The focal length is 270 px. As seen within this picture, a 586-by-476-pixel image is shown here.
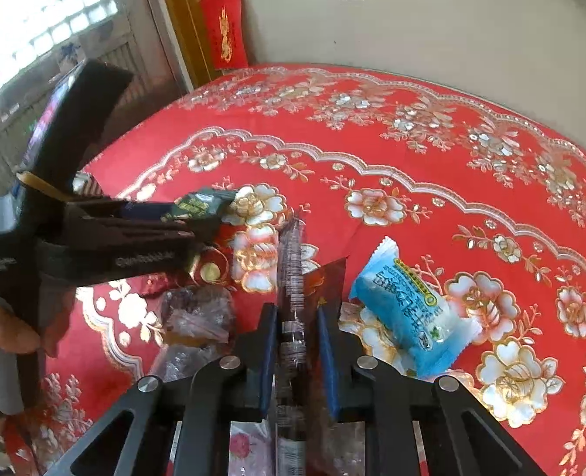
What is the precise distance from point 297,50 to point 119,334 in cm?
63.3

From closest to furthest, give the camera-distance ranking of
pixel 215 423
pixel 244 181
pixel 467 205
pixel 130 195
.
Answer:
pixel 215 423 < pixel 467 205 < pixel 244 181 < pixel 130 195

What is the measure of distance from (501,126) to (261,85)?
418 mm

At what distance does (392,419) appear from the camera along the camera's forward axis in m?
0.05

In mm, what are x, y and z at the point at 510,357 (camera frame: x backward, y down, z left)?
(-116, 74, -138)

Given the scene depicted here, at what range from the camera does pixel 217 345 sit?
127 mm

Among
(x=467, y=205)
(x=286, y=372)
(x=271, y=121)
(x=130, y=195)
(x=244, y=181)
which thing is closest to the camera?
(x=286, y=372)

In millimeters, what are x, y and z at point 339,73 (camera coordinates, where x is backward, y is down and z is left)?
(-442, -318, -88)

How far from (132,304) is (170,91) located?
2.429ft

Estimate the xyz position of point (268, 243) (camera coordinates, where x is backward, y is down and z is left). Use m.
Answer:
(-0.205, 0.004, 0.019)

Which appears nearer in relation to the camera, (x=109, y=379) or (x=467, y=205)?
(x=109, y=379)

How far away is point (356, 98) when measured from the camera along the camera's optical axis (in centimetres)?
35.2

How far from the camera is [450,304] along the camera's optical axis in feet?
0.49

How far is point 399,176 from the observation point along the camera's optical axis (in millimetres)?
232

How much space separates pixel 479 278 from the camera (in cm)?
15.5

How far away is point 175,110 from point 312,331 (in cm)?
51.5

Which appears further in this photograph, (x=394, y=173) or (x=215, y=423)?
(x=394, y=173)

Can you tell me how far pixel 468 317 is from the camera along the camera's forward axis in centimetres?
14.0

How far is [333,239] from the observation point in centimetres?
19.8

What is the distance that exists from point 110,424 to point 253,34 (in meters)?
0.75

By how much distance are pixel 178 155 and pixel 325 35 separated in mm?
407

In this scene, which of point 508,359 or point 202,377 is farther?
point 508,359

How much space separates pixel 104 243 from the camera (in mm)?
94
